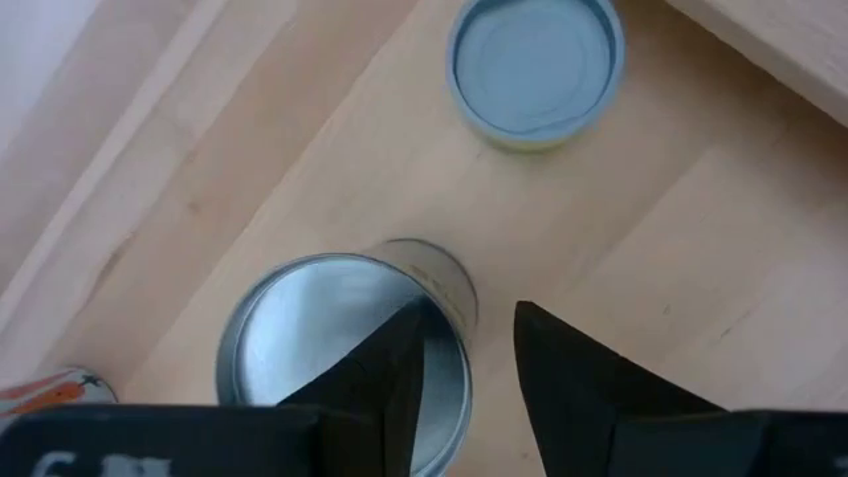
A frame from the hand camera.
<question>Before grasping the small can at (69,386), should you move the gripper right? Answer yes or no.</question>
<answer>No</answer>
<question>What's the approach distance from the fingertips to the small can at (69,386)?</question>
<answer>~3.3 inches</answer>
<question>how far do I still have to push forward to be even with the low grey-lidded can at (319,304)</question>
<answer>~0.2 inches</answer>
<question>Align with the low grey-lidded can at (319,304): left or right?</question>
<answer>Left</answer>
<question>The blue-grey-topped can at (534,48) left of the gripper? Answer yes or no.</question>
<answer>No</answer>
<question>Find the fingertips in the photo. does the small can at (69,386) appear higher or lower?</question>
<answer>Lower</answer>
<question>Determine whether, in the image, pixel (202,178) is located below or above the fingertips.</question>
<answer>Above</answer>
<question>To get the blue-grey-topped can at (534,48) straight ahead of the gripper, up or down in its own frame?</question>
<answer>Up</answer>
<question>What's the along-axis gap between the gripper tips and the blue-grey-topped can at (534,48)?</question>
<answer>~3.4 inches</answer>
